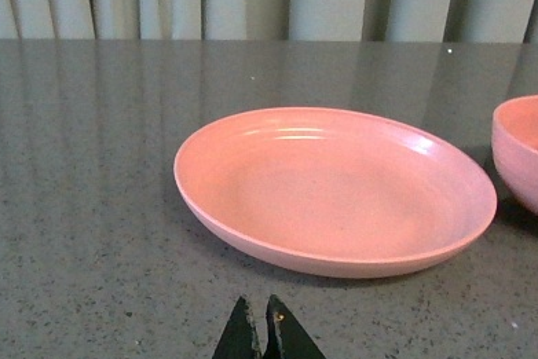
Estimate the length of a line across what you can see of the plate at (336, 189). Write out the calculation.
Real size ≈ 18.0 cm
Opposite edges: (174, 166), (492, 219)
Size in the image = √((492 − 174)² + (219 − 166)²) = 322 px
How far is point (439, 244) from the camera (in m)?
0.304
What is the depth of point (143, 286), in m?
0.285
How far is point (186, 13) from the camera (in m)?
0.697
